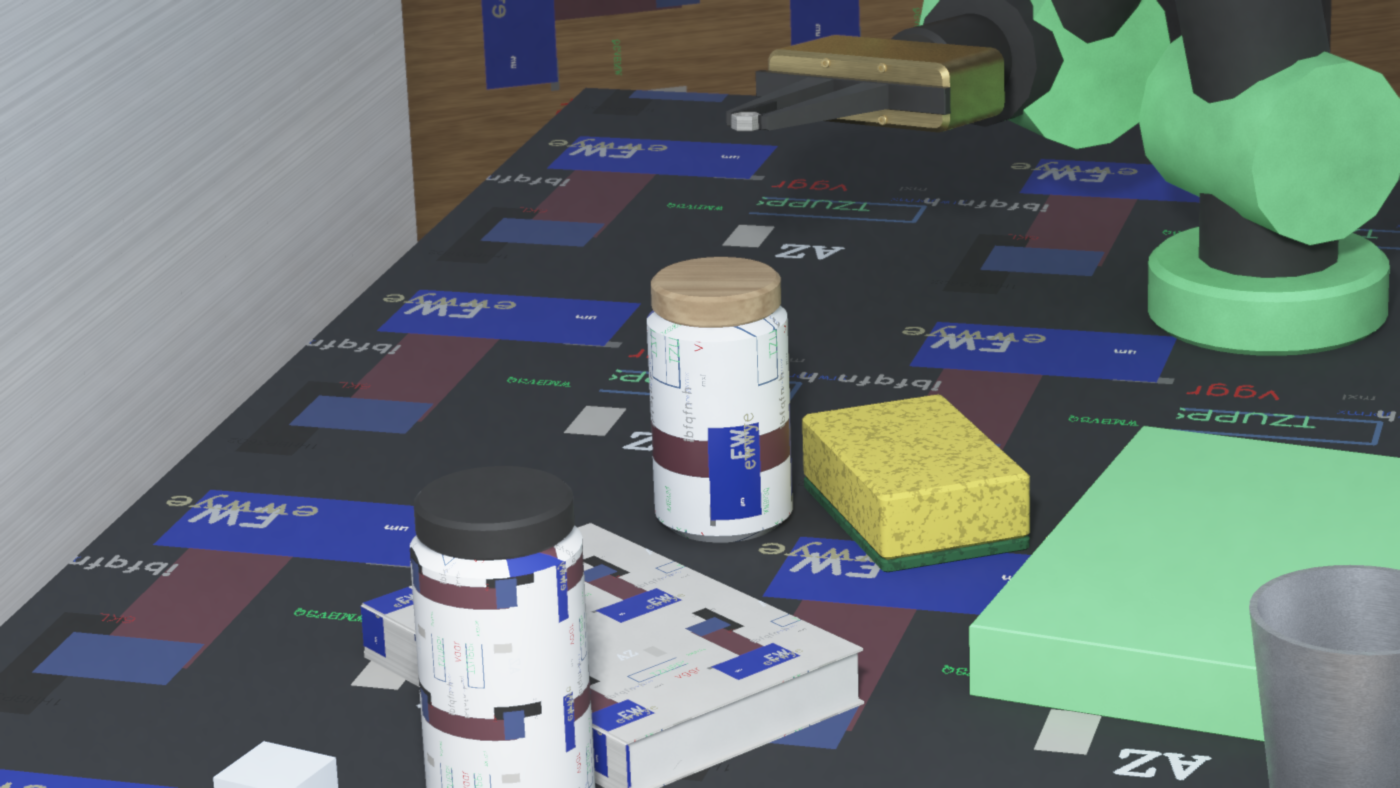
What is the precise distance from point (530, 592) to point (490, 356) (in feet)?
1.96

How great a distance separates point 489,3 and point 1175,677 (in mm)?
2641

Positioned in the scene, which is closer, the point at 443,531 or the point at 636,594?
the point at 443,531

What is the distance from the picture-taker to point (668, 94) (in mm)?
2364

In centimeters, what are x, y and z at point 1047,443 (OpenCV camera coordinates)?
(17.1, 2.4, 176.8)

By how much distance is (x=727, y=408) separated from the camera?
163.8 cm

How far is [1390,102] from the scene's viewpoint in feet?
6.07

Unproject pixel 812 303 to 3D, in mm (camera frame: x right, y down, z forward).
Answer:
(62, -50, 1972)

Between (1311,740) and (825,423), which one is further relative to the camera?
(825,423)

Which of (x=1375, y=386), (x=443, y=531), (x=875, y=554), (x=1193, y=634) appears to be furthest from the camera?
(x=1375, y=386)

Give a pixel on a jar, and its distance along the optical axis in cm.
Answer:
(501, 631), 132.7 cm

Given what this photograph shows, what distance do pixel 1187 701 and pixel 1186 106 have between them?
1.632ft

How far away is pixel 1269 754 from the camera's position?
1.36 m

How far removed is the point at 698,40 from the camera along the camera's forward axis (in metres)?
4.09

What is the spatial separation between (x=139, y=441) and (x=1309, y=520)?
2.479ft

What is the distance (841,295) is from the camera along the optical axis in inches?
78.04

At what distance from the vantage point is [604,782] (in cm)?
144.0

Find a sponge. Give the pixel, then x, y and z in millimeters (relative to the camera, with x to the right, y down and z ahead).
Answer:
[916,483], at (98, 41, 1628)

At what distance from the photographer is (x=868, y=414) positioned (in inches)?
67.32
